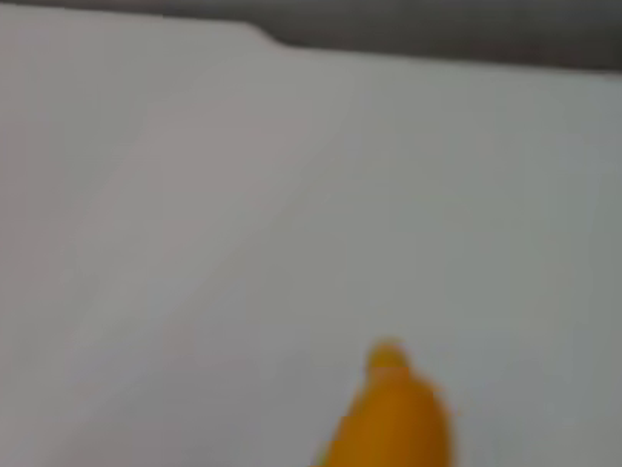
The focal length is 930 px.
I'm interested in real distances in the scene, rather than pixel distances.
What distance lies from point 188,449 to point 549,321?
0.165 m

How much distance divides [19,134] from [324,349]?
1.001 feet

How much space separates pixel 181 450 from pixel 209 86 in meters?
0.294

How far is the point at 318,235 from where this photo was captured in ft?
1.596

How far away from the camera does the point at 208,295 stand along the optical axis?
468mm

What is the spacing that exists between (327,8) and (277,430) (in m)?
0.326

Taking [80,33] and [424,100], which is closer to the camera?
[424,100]

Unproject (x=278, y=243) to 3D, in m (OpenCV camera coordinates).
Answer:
(-0.017, 0.005, 0.488)

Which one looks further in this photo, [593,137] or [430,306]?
[593,137]

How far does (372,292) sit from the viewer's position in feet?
1.463

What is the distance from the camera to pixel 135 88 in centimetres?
64.0

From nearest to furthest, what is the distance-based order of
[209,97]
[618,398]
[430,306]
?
[618,398] < [430,306] < [209,97]

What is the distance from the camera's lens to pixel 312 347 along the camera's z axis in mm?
426

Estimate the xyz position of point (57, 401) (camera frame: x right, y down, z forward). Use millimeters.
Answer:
(-113, 75, 432)

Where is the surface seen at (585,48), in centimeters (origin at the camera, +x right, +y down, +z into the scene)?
(16.6, -11.2, 54.9)

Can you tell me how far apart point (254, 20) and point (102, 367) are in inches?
12.23

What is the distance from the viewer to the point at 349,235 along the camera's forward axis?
0.482 metres

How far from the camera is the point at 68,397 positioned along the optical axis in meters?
0.433

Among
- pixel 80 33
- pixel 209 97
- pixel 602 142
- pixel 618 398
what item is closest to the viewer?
pixel 618 398

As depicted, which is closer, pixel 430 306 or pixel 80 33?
pixel 430 306

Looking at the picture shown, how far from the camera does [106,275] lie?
495 millimetres

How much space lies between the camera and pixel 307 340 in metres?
0.431

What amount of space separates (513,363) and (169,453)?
5.89 inches
